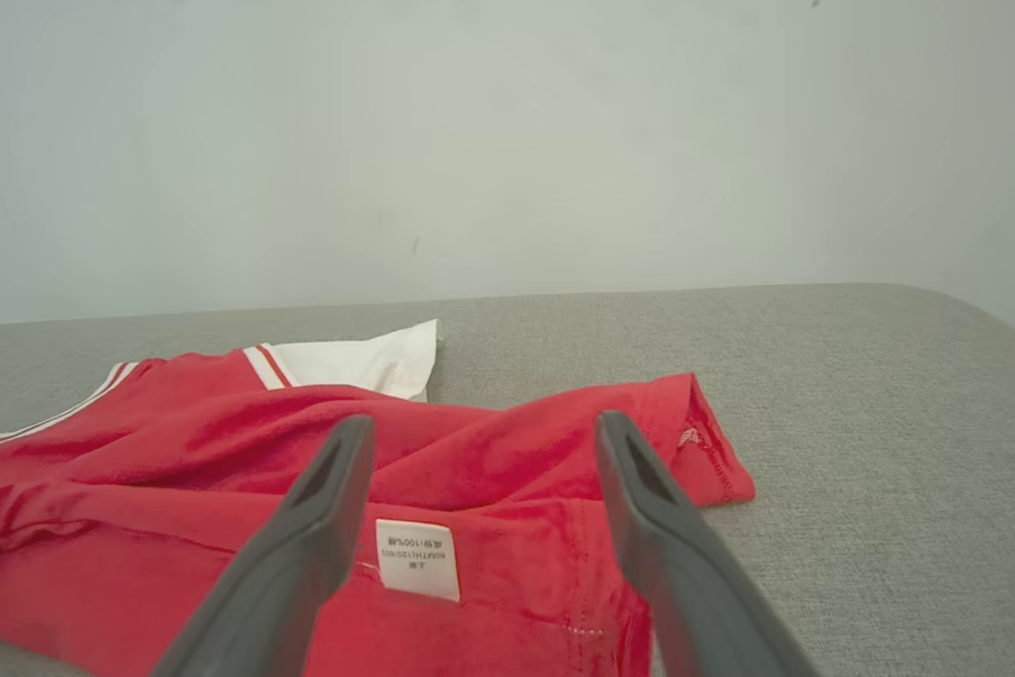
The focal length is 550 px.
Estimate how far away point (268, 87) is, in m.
0.54
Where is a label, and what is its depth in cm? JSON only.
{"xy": [420, 558], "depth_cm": 18.3}
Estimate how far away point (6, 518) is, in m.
0.23
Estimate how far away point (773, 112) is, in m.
0.53
